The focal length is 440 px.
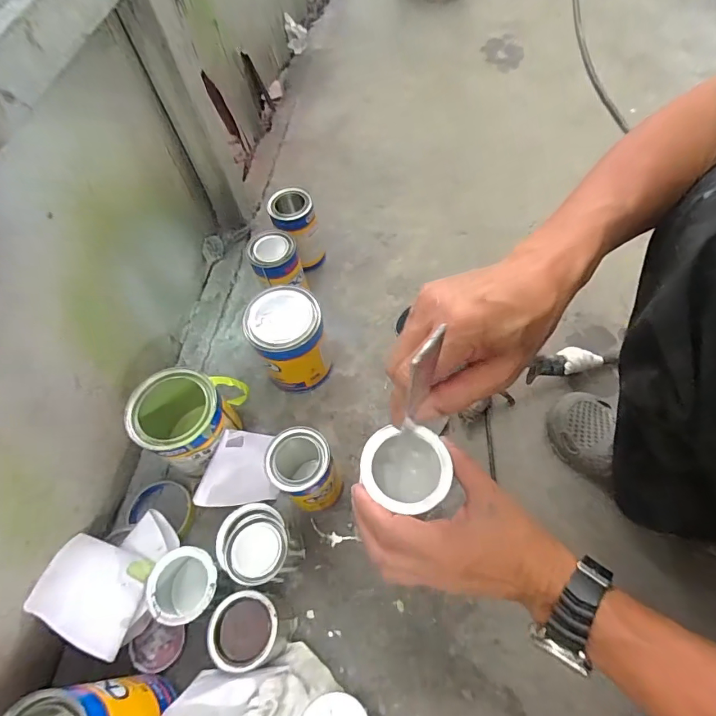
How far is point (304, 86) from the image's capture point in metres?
1.054

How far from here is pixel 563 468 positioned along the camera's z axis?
1.957 ft

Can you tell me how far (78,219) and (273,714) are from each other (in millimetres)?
572

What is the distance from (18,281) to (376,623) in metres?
0.533

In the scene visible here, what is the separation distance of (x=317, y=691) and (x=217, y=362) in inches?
18.29

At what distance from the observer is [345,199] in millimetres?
875

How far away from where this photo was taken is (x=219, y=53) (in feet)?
2.647

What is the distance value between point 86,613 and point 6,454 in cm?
19.1

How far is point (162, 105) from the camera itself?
2.123 ft

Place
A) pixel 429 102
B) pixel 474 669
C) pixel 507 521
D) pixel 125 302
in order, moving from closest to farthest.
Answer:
pixel 507 521
pixel 474 669
pixel 125 302
pixel 429 102

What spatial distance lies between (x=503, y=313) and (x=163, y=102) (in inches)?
25.00

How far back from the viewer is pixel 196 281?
0.808 meters

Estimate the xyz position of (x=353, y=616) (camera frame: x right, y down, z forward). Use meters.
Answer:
(-0.004, 0.314, 0.543)

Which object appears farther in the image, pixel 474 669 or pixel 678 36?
pixel 678 36

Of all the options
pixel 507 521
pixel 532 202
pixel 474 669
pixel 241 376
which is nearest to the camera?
pixel 507 521

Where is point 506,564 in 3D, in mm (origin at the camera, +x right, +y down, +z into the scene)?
(105, 145, 304)

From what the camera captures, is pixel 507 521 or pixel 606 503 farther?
pixel 606 503

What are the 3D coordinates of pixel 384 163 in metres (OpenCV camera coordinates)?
(0.059, -0.419, 0.940)

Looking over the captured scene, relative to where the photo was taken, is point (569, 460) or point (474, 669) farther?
point (569, 460)

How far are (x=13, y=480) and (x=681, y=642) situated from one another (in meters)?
0.564

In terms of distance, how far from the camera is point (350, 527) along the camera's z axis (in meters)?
0.585

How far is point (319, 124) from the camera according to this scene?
39.24 inches

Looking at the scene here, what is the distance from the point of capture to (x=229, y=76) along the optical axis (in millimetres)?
855
